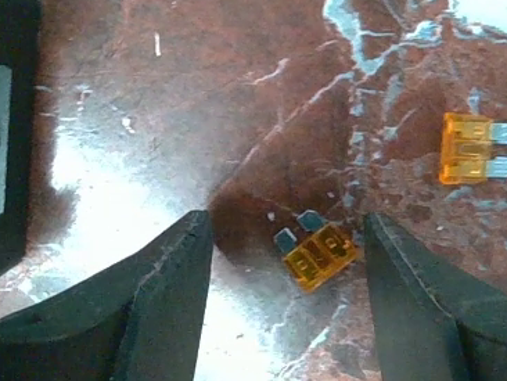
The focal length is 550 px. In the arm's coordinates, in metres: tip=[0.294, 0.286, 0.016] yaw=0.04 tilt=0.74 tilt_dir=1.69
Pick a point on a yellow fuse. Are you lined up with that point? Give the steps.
Yellow fuse: at (328, 251)
Where the gripper would land if lowered vertically: (271, 217)
Gap right in the picture: about 0.017 m
Gap up in the picture: about -0.010 m
Picture right, in the arm's axes = (cos(yaw), sin(yaw)) = (cos(0.04), sin(0.04)) = (0.999, 0.040)
Picture up, in the arm's axes = (-sin(yaw), cos(yaw)) = (-0.040, 0.999)
Move = gap right * picture right + gap up * picture up = 0.017 * (0.999, 0.040) + (-0.010) * (-0.040, 0.999) = (0.017, -0.009) m
Goal = tip + move = (0.294, 0.286) + (0.017, -0.009) = (0.311, 0.277) m
Length of the move = sqrt(0.017^2 + (-0.009)^2) = 0.019 m
Lined up (within 0.02 m)? 0.019 < 0.02, so yes
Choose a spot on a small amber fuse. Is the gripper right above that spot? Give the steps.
Small amber fuse: at (470, 137)
Where the gripper would land if lowered vertically: (271, 217)
Gap right in the picture: about 0.053 m
Gap up in the picture: about 0.023 m
Picture right, in the arm's axes = (cos(yaw), sin(yaw)) = (cos(0.04), sin(0.04)) = (0.999, 0.040)
Picture up, in the arm's axes = (-sin(yaw), cos(yaw)) = (-0.040, 0.999)
Move = gap right * picture right + gap up * picture up = 0.053 * (0.999, 0.040) + 0.023 * (-0.040, 0.999) = (0.052, 0.025) m
Goal = tip + move = (0.294, 0.286) + (0.052, 0.025) = (0.346, 0.311) m
Length of the move = sqrt(0.052^2 + 0.025^2) = 0.058 m
Lined up (within 0.02 m)? 0.058 >= 0.02, so no
